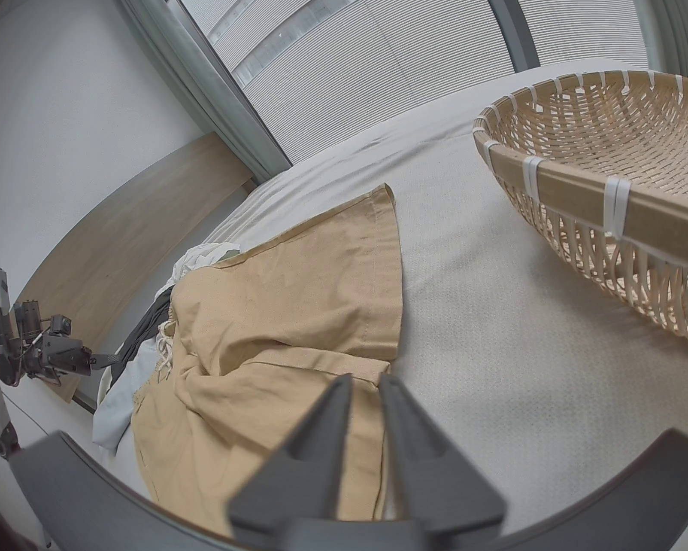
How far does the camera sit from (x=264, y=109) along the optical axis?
1.064m

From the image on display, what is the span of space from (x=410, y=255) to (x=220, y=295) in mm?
259

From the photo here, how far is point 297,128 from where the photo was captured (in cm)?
110.4

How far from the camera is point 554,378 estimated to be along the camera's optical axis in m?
0.068

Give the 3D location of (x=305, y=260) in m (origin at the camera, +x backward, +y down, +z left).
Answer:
(-0.271, -0.019, 0.047)

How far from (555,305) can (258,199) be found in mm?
1060

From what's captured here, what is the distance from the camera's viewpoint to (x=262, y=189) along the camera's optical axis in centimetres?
110.1

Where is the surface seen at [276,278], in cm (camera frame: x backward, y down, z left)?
(-28.8, 0.4, 8.9)

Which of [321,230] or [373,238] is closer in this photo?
[373,238]

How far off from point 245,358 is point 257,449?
0.061 m

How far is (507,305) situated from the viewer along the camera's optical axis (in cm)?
10.4

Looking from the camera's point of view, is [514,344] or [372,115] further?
[372,115]

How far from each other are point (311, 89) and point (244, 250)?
1.002m

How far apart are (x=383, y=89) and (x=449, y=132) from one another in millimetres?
809

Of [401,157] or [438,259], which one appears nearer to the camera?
[438,259]

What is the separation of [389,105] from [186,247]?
47.81 inches

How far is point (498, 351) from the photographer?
0.306 ft

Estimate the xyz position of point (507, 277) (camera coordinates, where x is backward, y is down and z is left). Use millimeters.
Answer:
(-114, 3, -98)

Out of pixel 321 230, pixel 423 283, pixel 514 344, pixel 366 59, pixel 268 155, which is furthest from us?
pixel 268 155

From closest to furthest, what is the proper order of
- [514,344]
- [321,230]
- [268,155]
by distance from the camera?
[514,344] < [321,230] < [268,155]

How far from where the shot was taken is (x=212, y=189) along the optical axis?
108.1 centimetres

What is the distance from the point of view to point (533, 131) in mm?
127

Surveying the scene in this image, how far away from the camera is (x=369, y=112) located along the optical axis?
0.939 meters
